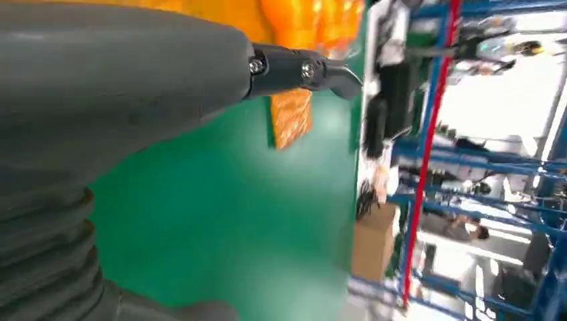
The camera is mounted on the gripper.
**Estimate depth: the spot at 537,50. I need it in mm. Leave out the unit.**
2735

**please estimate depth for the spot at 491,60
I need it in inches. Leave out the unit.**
113.8

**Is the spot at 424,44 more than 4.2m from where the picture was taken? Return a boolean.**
false

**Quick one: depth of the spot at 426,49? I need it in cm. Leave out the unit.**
192.1

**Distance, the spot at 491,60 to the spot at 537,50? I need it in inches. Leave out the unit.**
14.4

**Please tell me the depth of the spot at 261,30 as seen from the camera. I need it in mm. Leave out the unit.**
359

